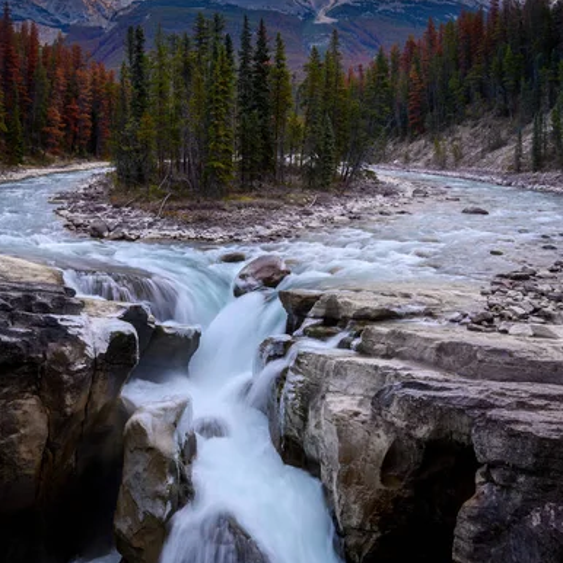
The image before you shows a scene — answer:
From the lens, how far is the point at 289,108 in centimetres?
5247

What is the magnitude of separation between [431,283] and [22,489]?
37.5 ft

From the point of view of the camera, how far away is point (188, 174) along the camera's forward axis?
44.5m

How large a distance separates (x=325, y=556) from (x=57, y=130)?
3015 inches

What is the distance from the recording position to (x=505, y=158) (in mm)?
77244

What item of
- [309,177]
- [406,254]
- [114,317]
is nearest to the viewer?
[114,317]

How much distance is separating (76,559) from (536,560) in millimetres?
7297

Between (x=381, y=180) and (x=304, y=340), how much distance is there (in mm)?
54094

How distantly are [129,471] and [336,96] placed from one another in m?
47.8

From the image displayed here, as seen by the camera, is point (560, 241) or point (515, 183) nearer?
point (560, 241)

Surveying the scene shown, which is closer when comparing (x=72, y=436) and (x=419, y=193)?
(x=72, y=436)

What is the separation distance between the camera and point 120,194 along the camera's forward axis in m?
41.8

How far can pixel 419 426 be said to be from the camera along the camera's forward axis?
7.09 m

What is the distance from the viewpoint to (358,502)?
297 inches

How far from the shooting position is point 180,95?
139 ft

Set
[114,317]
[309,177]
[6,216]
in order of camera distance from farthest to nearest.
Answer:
[309,177], [6,216], [114,317]

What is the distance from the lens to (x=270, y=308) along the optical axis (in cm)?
1573

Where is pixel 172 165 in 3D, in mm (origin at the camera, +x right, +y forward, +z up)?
(-8682, 45089, 9167)

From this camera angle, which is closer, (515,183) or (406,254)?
(406,254)

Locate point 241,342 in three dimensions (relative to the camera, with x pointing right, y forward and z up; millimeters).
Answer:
(-1095, 15104, -1655)

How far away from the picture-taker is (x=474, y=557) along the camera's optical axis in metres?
5.82

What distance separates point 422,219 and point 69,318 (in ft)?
94.0

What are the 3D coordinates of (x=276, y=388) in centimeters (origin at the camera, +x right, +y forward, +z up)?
(-10, 1082, -210)
